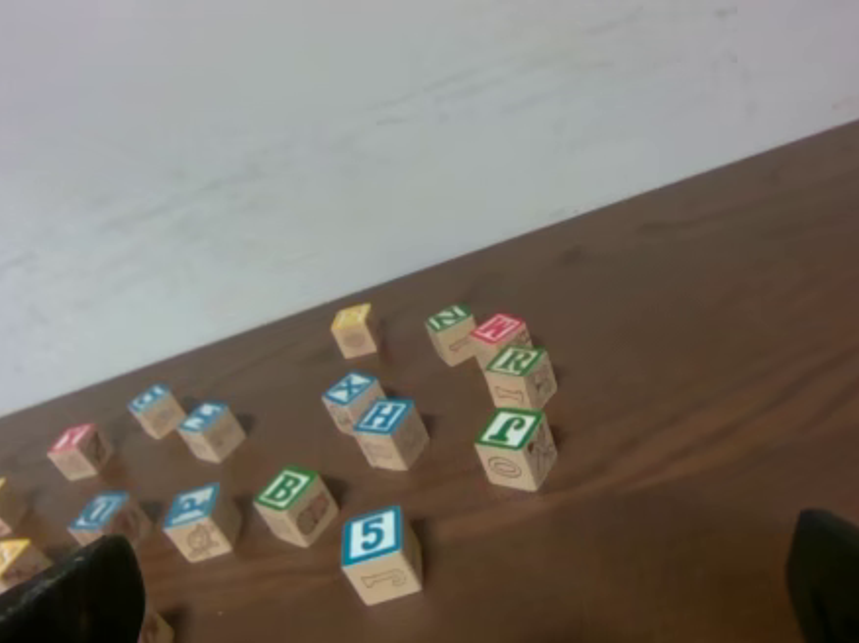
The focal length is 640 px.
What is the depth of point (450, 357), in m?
0.462
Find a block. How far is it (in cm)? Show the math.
Pixel: (379, 538)
Edges: (368, 513), (392, 598)
Size in pixels = sqrt((392 - 368)^2 + (598 - 513)^2) = 88 px
Real size ≈ 4.1 cm
Distance from the camera = focal length * real size / size in pixels = 640 * 4.1 / 88 = 29.8 cm
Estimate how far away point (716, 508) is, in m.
0.289
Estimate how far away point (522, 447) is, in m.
0.320
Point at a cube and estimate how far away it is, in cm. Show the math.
Pixel: (518, 451)
Edges: (515, 408), (515, 487)
Size in pixels = 487 - 408 = 79 px
Real size ≈ 4.1 cm
Distance from the camera = focal length * real size / size in pixels = 640 * 4.1 / 79 = 33.2 cm
